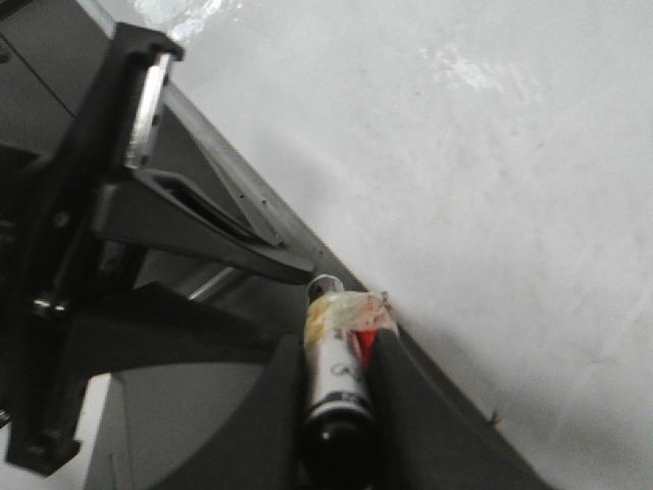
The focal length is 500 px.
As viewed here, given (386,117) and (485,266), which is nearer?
(485,266)

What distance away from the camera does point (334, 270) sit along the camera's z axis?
0.946 feet

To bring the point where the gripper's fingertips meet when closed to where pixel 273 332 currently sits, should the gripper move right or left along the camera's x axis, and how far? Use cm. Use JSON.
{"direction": "left", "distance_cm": 2.1}

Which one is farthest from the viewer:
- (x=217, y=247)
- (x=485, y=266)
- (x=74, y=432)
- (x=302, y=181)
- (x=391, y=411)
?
(x=302, y=181)

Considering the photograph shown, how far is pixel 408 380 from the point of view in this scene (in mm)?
87

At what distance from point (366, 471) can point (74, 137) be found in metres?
0.14

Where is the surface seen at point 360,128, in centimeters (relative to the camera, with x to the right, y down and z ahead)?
(1.6, -5.7, 26.7)

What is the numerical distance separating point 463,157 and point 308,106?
11.2 centimetres

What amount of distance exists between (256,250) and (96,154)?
0.06m

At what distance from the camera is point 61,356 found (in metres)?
0.17

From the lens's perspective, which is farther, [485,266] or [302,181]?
[302,181]

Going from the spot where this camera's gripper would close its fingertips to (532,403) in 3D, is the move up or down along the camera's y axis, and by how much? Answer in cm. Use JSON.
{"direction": "down", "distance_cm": 3.8}

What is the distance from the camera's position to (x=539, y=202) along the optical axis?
0.20 meters

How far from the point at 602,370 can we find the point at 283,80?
235 millimetres

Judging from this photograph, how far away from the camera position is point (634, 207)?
0.18 meters

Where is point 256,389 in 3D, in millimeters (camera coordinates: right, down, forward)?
(-13, 27, 87)

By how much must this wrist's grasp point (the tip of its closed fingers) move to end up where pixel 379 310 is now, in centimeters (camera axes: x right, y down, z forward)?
(1.2, -1.2, 1.2)

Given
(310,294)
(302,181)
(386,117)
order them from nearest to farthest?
(310,294), (386,117), (302,181)

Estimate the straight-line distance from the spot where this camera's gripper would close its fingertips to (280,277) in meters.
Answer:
0.06

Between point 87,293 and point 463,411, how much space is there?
16.8 cm

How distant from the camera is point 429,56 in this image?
23.2 centimetres

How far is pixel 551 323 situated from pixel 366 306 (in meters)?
0.10

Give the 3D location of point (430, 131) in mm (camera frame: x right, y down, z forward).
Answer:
(47, -48, 234)

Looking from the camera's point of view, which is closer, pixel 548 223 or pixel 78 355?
pixel 78 355

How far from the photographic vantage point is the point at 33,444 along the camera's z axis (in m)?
0.18

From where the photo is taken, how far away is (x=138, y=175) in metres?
0.17

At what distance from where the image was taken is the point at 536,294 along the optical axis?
203mm
